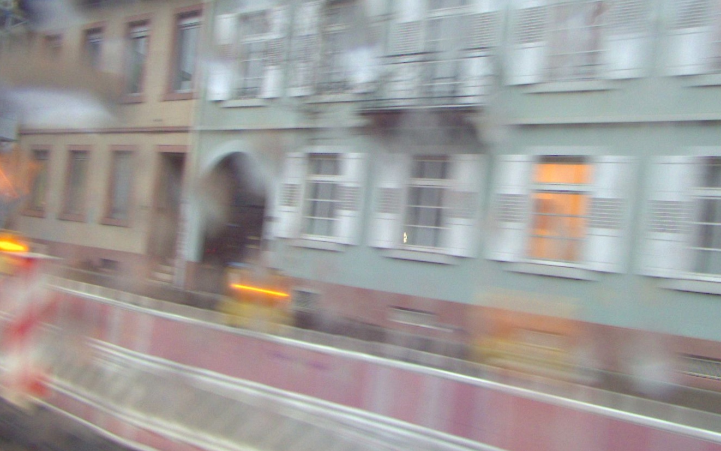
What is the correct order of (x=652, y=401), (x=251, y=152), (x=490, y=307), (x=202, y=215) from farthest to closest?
(x=202, y=215)
(x=251, y=152)
(x=490, y=307)
(x=652, y=401)

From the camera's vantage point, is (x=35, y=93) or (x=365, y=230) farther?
(x=35, y=93)

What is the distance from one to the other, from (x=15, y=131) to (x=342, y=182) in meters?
14.2

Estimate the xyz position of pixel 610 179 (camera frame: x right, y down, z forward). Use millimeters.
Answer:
(4392, -792, 9243)

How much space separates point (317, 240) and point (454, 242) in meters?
3.55

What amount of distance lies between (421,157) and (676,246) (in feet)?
17.1

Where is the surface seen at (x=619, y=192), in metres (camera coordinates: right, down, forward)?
(4.52, -0.56, 9.14)

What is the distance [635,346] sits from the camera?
8.70m

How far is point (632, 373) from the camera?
342 inches

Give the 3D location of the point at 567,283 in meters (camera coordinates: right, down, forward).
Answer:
(3.76, 1.00, 9.47)

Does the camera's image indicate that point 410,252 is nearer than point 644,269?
No

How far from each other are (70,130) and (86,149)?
1.16 m

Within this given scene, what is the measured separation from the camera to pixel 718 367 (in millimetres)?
8097

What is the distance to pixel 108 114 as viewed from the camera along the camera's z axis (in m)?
17.5

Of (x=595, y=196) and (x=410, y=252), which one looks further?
(x=410, y=252)

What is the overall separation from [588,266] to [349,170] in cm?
557

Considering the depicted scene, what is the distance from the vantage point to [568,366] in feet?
29.3

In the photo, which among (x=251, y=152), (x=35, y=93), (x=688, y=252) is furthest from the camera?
(x=35, y=93)

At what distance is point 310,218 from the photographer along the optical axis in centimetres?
1306

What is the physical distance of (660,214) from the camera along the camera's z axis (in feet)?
28.7

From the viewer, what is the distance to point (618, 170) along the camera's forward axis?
9.19 m

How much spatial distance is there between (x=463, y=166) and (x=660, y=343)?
4797 mm

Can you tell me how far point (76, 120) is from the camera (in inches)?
724
